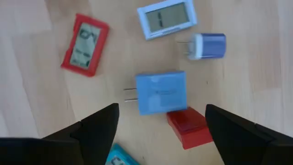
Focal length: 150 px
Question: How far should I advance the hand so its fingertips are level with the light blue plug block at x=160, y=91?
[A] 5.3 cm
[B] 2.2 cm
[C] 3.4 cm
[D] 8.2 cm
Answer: A

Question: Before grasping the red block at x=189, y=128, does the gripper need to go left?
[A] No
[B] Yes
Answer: A

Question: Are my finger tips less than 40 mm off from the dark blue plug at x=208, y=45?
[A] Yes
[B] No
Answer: B

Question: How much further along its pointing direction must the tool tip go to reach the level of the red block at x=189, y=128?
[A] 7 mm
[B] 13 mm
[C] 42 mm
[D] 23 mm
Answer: D

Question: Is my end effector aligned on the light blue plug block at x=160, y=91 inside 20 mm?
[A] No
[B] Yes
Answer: B

